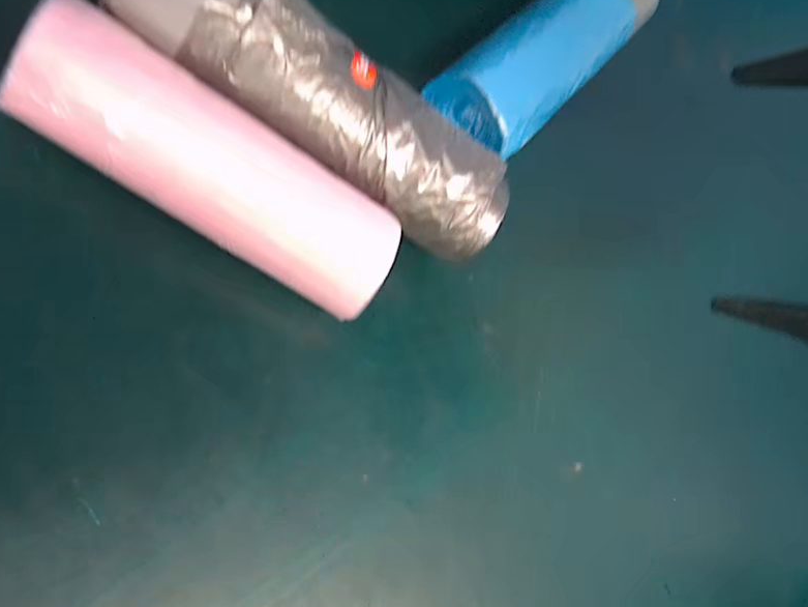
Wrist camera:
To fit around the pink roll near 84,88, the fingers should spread 38 mm.
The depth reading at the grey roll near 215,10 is 215 mm.
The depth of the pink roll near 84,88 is 196 mm.
